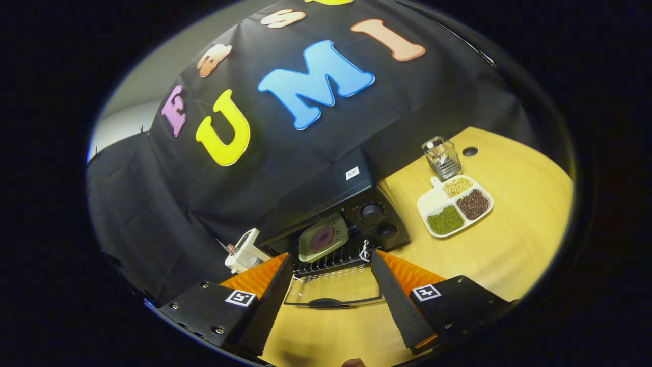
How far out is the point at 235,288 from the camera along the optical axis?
72 millimetres

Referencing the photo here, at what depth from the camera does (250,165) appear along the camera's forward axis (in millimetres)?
638

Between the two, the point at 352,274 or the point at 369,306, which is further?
the point at 352,274

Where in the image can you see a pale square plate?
(322, 237)

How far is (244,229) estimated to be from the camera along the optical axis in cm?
78.1

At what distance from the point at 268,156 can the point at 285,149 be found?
0.270ft

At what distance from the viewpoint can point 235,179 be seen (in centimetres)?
67.4

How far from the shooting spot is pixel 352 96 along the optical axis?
17.87 inches

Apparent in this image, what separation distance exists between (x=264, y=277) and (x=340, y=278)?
27.1 cm

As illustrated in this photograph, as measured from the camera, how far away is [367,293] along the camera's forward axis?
0.229 metres

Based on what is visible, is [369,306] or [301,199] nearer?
[369,306]

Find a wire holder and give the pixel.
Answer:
(441,157)

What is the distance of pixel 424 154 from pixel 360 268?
492 millimetres

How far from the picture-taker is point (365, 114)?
0.480 meters

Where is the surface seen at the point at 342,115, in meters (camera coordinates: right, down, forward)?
(0.050, -0.270, 0.494)

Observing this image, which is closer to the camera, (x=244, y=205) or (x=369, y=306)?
(x=369, y=306)

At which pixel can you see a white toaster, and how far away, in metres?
(245, 252), 0.463 metres

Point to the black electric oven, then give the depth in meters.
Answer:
(326, 196), 0.324 meters

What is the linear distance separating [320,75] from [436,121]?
0.440 metres

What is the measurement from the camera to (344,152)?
55.9 centimetres

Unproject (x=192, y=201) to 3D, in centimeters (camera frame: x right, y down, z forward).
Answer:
(-79.2, 9.3, 70.8)
